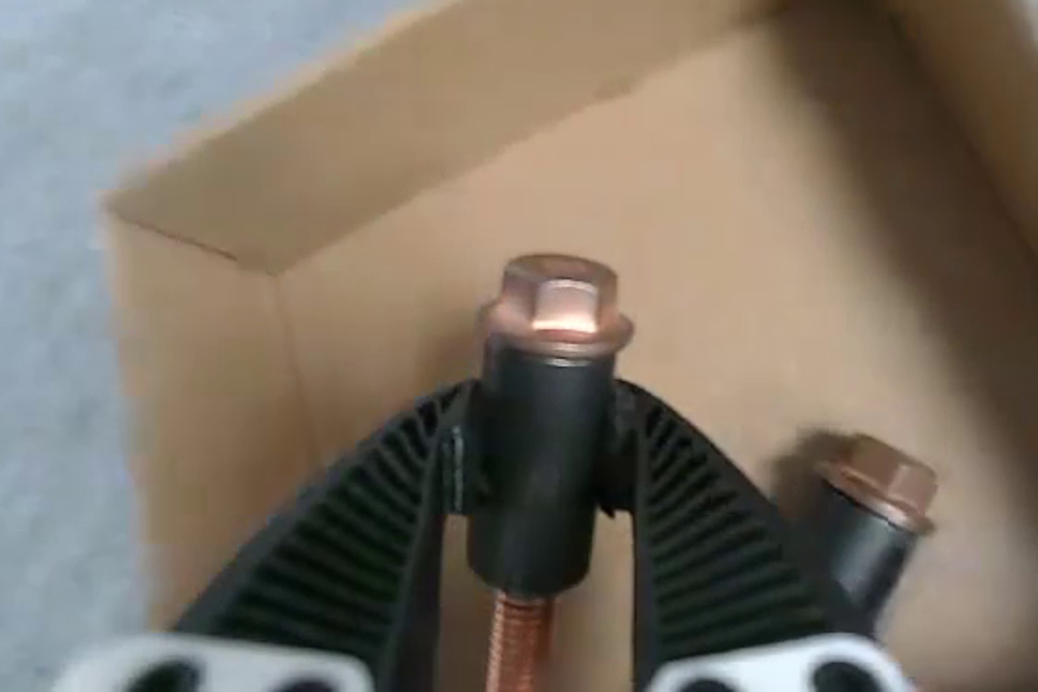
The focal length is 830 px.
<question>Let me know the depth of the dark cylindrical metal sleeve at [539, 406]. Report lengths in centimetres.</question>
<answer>11.4 cm</answer>
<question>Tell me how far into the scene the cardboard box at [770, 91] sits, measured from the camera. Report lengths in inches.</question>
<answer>7.0 in</answer>
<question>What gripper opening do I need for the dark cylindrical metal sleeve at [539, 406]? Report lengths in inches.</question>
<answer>0.6 in</answer>
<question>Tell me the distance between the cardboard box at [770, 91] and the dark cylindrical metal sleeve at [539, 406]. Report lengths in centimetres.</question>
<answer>9.6 cm</answer>
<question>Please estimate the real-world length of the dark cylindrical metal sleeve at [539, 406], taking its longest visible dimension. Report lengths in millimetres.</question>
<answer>35 mm</answer>
